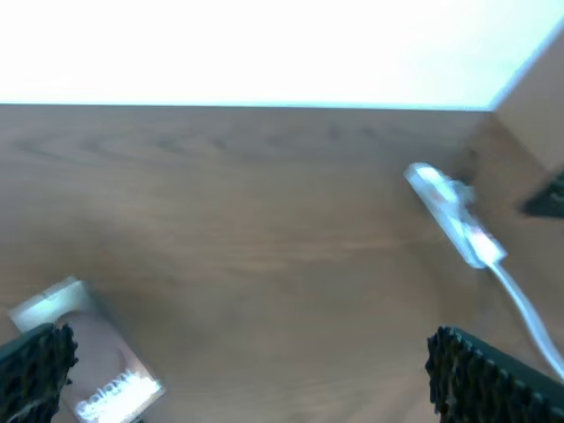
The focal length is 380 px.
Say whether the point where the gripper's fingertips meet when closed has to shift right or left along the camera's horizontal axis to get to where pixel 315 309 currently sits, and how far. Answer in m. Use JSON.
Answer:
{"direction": "right", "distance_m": 0.051}

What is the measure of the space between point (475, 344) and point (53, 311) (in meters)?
0.421

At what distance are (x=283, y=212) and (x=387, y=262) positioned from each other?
175mm

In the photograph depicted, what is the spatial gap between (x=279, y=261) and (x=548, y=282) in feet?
1.605

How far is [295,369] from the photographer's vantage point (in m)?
0.446

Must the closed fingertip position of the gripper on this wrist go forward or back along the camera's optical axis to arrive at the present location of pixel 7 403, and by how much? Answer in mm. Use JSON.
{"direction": "back", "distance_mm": 21}

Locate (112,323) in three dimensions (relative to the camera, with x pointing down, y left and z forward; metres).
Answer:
(0.123, 0.186, 0.402)

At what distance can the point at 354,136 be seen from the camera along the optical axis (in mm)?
780

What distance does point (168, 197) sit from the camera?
0.537m

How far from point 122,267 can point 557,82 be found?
100.2 centimetres

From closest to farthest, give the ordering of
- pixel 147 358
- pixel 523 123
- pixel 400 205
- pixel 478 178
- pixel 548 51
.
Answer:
pixel 147 358, pixel 400 205, pixel 478 178, pixel 548 51, pixel 523 123

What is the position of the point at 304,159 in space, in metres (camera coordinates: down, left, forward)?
(-0.093, -0.039, 0.687)

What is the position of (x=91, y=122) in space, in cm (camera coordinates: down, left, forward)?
(-13.9, 30.0, 57.6)

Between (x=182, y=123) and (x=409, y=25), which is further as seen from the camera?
(x=409, y=25)

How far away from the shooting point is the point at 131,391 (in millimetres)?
367

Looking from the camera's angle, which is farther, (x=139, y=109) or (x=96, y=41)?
(x=139, y=109)

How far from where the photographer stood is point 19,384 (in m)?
0.075

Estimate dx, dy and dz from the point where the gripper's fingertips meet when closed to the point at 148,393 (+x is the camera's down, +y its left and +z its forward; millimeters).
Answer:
(149, 126, 279)

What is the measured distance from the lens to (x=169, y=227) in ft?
1.665

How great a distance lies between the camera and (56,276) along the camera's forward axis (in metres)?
0.417

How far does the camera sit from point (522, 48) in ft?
2.988

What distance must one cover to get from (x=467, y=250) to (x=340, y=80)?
0.401 metres

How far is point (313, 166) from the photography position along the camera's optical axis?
0.682 metres

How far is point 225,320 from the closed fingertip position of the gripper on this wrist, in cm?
37.6

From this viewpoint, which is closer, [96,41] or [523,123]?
[96,41]

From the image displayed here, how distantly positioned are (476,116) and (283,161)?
0.621 meters

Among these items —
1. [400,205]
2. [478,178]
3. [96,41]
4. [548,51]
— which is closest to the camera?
[96,41]
